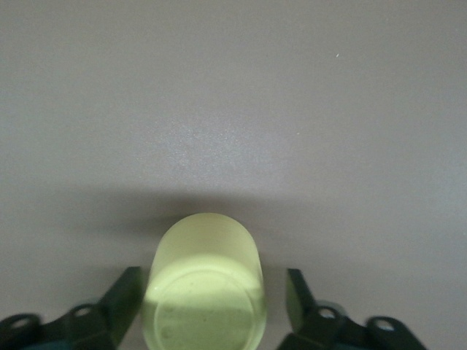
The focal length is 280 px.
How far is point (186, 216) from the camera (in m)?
0.198
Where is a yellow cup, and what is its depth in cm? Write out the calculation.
Position in the image: (205, 302)
Opposite edges: (149, 281), (262, 281)
Apparent span = 262 - 149 = 113 px
Real span ≈ 5.1 cm
Depth = focal length × real span / apparent span = 280 × 5.1 / 113 = 12.6 cm
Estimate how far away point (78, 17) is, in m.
0.201
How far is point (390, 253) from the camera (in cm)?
21.7
